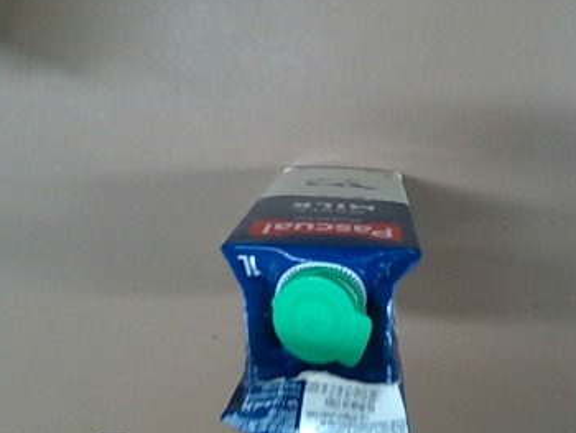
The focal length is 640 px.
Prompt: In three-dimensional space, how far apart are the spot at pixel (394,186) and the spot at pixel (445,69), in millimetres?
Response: approx. 92 mm

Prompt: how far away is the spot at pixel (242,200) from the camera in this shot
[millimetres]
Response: approx. 420 mm

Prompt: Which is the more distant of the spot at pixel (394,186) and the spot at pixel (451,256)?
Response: the spot at pixel (451,256)

